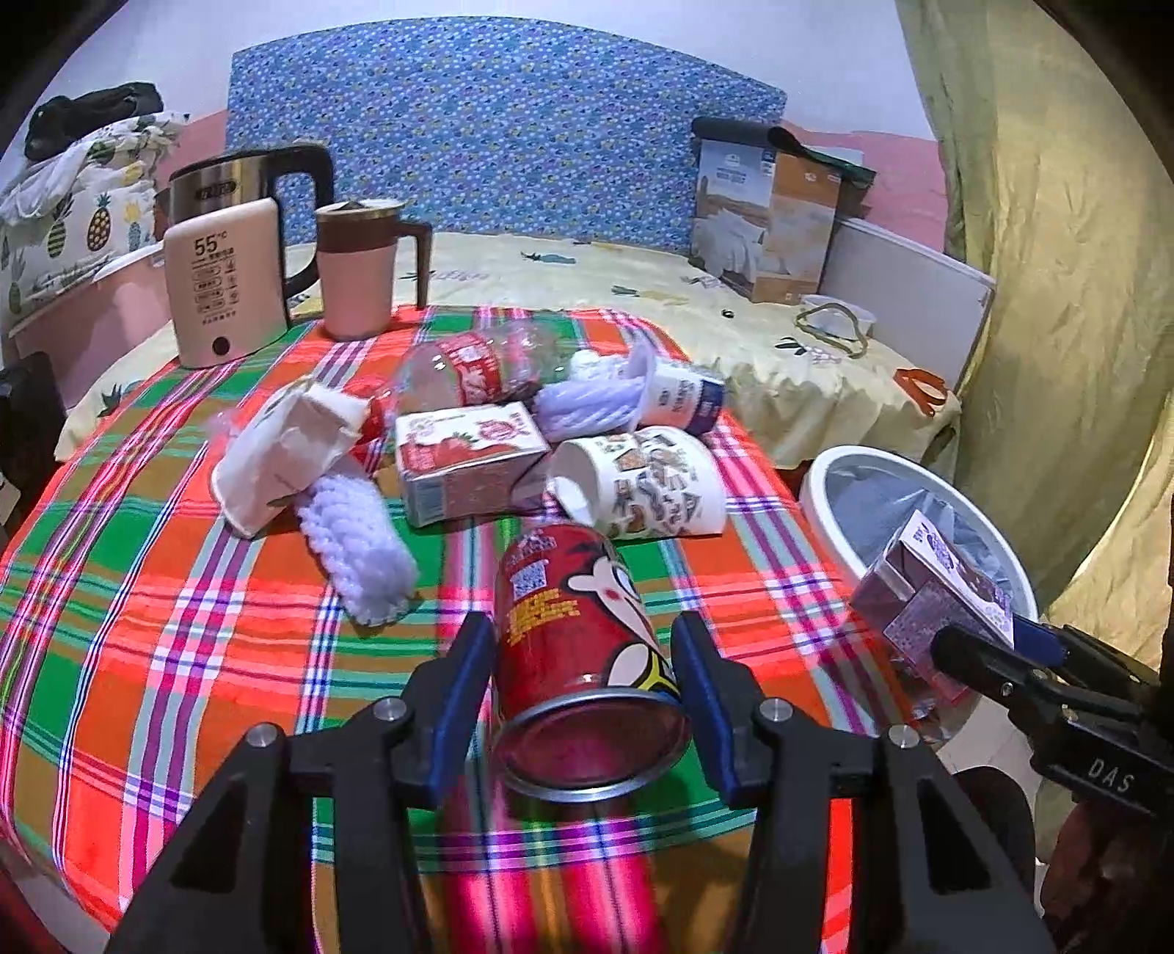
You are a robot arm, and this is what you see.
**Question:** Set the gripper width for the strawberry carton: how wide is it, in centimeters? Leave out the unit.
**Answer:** 7.0

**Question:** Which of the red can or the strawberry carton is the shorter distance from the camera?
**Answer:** red can

